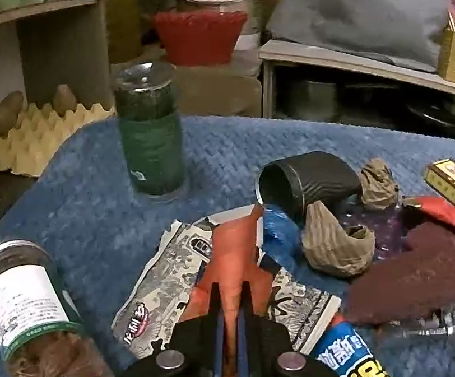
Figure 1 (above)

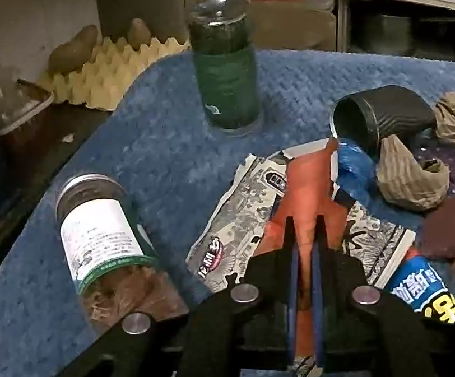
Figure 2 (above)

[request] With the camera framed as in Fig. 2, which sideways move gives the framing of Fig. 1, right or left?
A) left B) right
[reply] B)
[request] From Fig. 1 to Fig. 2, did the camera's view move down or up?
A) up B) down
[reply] B)
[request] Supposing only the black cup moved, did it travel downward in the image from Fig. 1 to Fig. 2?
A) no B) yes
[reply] A)
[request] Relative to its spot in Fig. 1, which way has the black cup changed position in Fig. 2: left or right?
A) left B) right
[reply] B)
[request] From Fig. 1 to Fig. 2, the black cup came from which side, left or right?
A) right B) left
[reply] B)
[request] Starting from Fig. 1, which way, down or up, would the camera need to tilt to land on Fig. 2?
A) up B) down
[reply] B)
